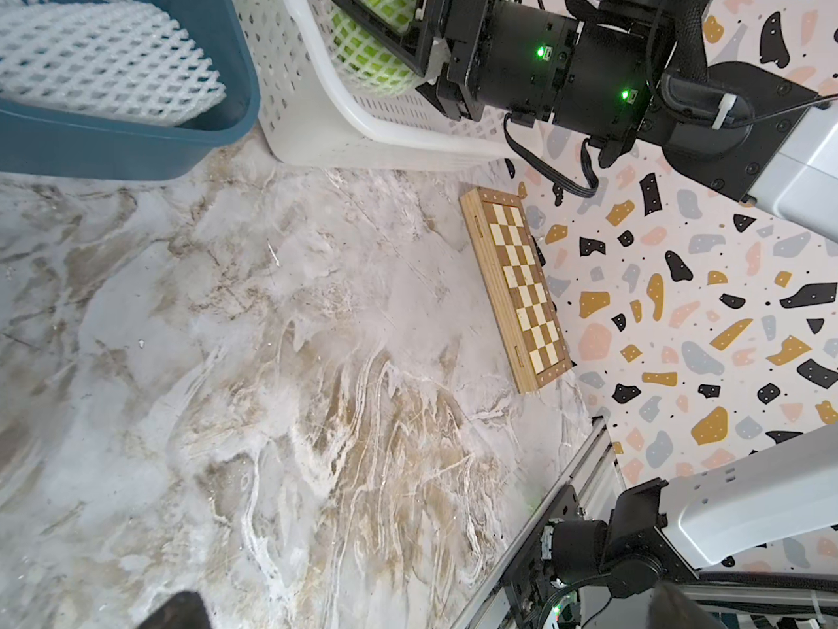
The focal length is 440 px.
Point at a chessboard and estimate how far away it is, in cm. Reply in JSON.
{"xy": [508, 256], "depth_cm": 54.2}
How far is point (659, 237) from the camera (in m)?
0.65
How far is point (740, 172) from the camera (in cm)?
24.8
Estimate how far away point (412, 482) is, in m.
0.37
